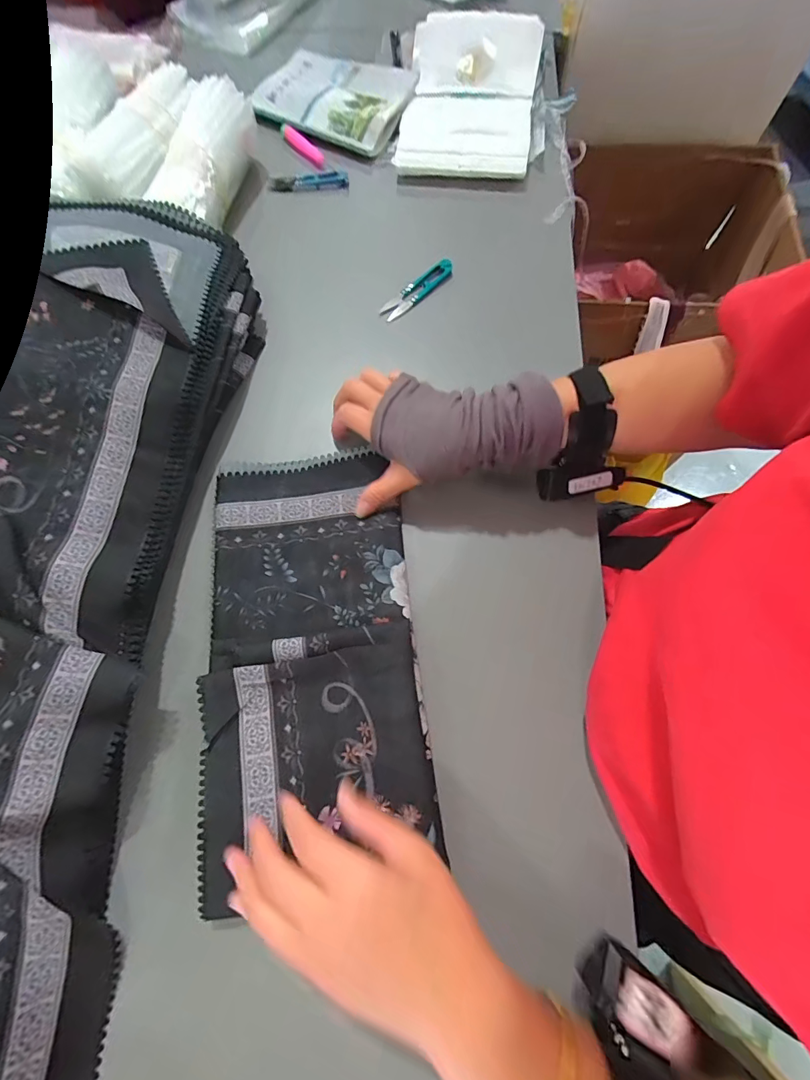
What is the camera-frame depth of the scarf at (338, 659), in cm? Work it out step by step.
Edge pixels: (378, 457), (205, 918)
Actual size parallel to the image plane ≈ 42.1 cm
Apparent size = √((378 − 205)² + (918 − 457)²) = 492 px
Focal length ≈ 430 px
Depth = focal length × actual size / apparent size = 430 × 42.1 / 492 = 36.8 cm
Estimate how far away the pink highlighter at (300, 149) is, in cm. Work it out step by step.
Edge pixels: (281, 126), (324, 166)
Actual size parallel to the image plane ≈ 7.7 cm
Apparent size = √((324 − 281)² + (166 − 126)²) = 59 px
Depth = focal length × actual size / apparent size = 430 × 7.7 / 59 = 56.1 cm
